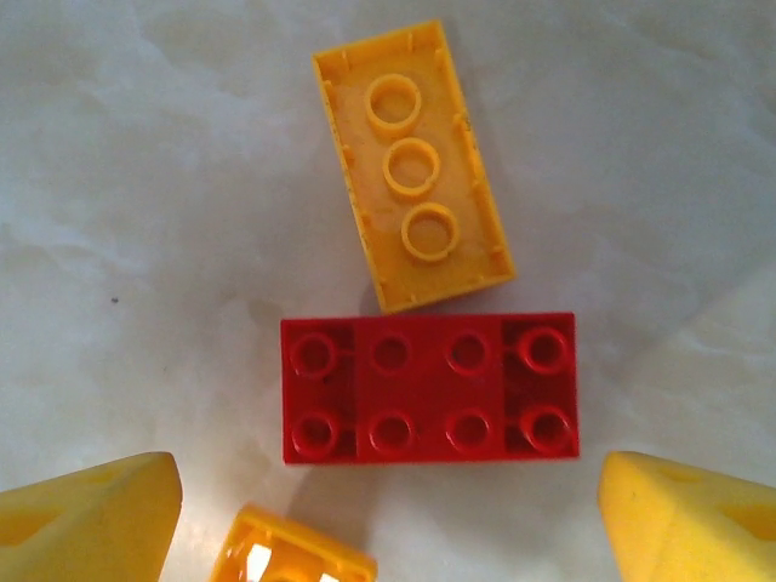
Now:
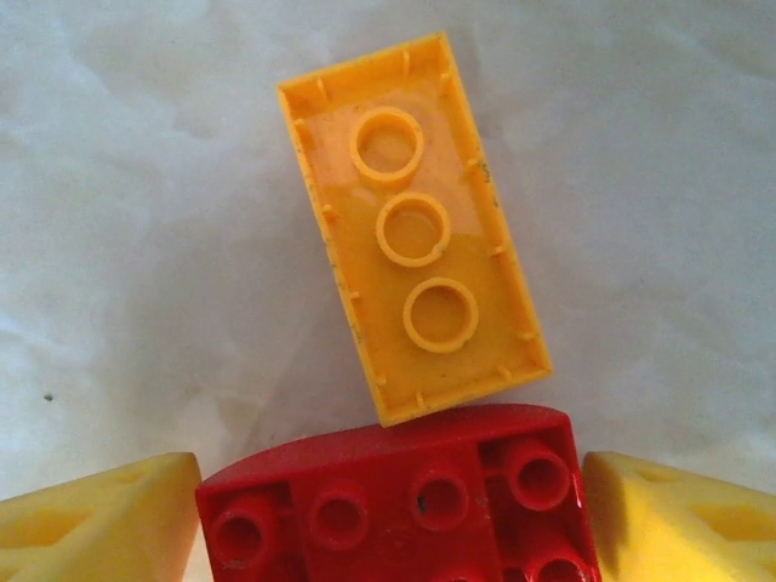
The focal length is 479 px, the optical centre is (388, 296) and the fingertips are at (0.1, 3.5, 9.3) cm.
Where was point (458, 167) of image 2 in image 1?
[447, 121]
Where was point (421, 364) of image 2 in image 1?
[414, 270]
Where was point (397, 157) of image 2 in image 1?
[399, 113]
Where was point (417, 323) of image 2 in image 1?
[412, 237]
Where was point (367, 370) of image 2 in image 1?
[373, 271]
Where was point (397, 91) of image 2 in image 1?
[402, 63]
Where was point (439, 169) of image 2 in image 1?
[432, 121]
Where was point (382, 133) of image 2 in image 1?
[389, 95]
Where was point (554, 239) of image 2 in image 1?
[518, 175]
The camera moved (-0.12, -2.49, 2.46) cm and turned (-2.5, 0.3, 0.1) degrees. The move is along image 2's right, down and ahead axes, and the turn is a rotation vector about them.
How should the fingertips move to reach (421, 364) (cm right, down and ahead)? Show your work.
In image 1: (414, 270)
Lens distortion: small
With the camera's turn undone = (414, 270) rotated by (2.5, -0.3, -0.1) degrees = (412, 249)
Shift in y = 249 - 364 = -115 px
Pixels from centre = 249 - 296 = -47 px
Depth = (focal length * move down - pixels from centre * move ahead) / shift = (479 * (-2.49) - (-47) * 2.46) / (-115) = (-1192.71 - (-115.62)) / (-115) = -1077.09 / (-115) = 9.4 cm
Right of the camera = (x - centre x) * depth / focal length = (421 - 388) * 9.4 / 479 = 0.6 cm
Down from the camera = (y - centre y) * depth / focal length = (364 - 296) * 9.4 / 479 = 1.3 cm
From the fingertips = (right, down, depth) - fingertips = (0.6, 1.3, 9.4) - (0.1, 3.5, 9.3) = (0.5, -2.2, 0.1) cm
Between the fingers? no
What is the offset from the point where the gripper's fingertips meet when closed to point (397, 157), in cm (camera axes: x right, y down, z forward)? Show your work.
In image 1: (399, 113)
Lens distortion: small
With the camera's turn undone = (399, 113) rotated by (2.5, -0.3, -0.1) degrees = (396, 89)
Shift in y = 89 - 157 = -68 px
Pixels from centre = 89 - 296 = -207 px
Depth = (focal length * move down - pixels from centre * move ahead) / shift = (479 * (-2.49) - (-207) * 2.46) / (-68) = (-1192.71 - (-509.22)) / (-68) = -683.49 / (-68) = 10.1 cm
Right of the camera = (x - centre x) * depth / focal length = (397 - 388) * 10.1 / 479 = 0.2 cm
Down from the camera = (y - centre y) * depth / focal length = (157 - 296) * 10.1 / 479 = -2.9 cm
From the fingertips = (right, down, depth) - fingertips = (0.2, -2.9, 10.1) - (0.1, 3.5, 9.3) = (0.1, -6.4, 0.8) cm
Between the fingers? no
